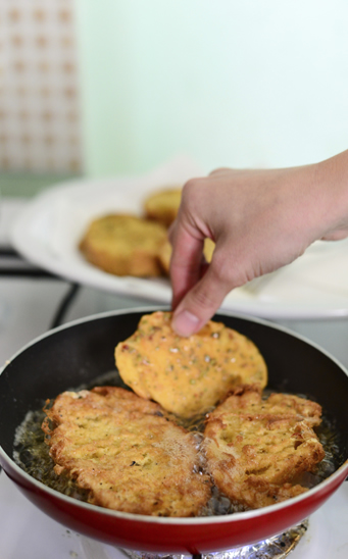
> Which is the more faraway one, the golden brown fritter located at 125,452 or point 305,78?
Point 305,78.
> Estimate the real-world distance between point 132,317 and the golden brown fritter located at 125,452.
Approximately 0.16 meters.
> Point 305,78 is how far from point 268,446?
Approximately 0.33 meters.
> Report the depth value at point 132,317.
Approximately 0.65 meters.
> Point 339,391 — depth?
Approximately 0.57 meters.
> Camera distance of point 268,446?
Approximately 0.51 meters.
